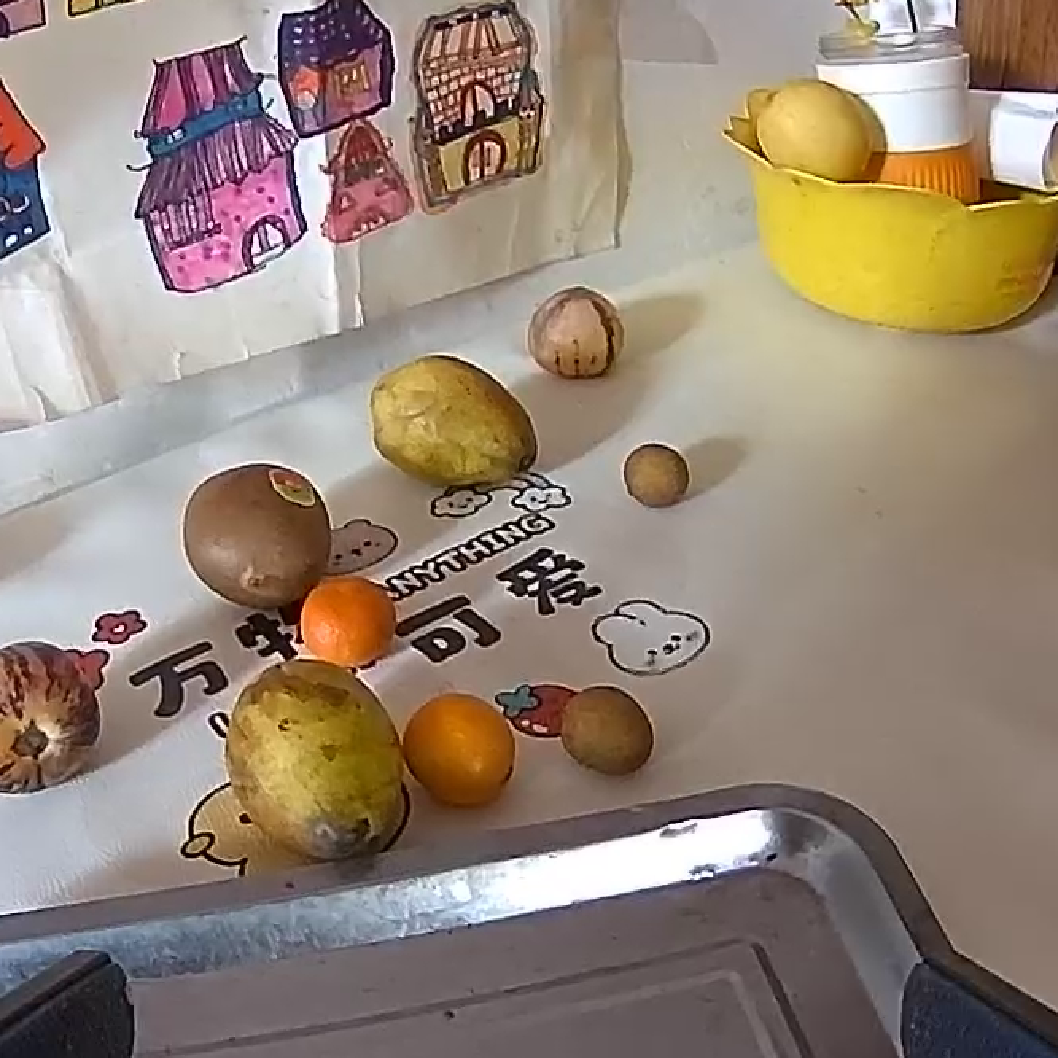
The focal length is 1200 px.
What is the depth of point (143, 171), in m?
0.472
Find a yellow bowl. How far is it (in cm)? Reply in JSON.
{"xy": [869, 252], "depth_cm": 56.4}
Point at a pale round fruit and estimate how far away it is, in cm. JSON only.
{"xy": [816, 129], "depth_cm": 52.8}
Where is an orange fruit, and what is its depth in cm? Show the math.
Position in the image: (454, 739)
Endpoints: (420, 708), (502, 790)
Size in pixels = sqrt((502 - 420)^2 + (790 - 708)^2) = 116 px
Real size: about 3.5 cm
Depth = focal length * real size / size in pixels = 1200 * 3.5 / 116 = 36.2 cm
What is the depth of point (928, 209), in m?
0.525
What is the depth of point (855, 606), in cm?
43.9
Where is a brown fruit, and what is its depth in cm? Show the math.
Position in the image: (260, 538)
Endpoints: (182, 536), (331, 536)
Size in pixels = 331 - 182 = 149 px
Real size: about 5.7 cm
Depth = focal length * real size / size in pixels = 1200 * 5.7 / 149 = 45.9 cm
